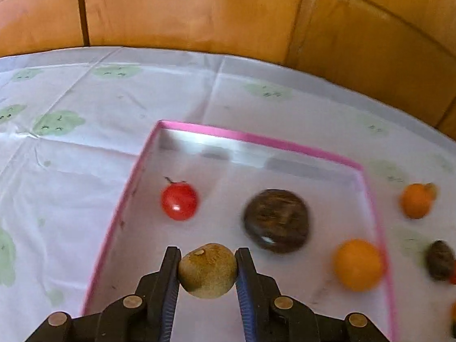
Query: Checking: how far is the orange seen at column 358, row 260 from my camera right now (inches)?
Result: I'd say 5.4 inches.
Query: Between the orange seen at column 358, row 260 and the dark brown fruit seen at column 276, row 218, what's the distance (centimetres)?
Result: 6.4 centimetres or so.
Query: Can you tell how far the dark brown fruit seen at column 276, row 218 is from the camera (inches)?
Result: Maybe 6.1 inches.
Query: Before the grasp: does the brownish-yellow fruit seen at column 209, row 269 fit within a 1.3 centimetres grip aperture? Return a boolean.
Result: false
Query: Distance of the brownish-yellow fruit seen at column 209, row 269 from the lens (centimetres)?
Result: Depth: 9.8 centimetres.
